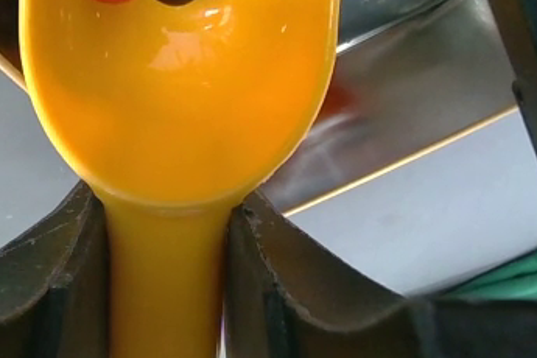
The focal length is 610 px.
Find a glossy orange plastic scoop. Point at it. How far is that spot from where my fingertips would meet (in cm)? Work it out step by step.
Where the fingertips would meet: at (171, 177), depth ≈ 14.9 cm
Glossy orange plastic scoop: at (175, 108), depth ≈ 12.7 cm
Ahead = object depth − fingertip depth = 12.7 − 14.9 = -2.2 cm
Right of the fingertips ≈ 0.1 cm
Down from the fingertips ≈ -1.7 cm
Straight-line distance = √(ahead² + right² + down²) = √((-2.2)² + 0.1² + (-1.7)²) = 2.8 cm
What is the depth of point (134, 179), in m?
0.114
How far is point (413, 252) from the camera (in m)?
0.369
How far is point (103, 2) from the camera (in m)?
0.132
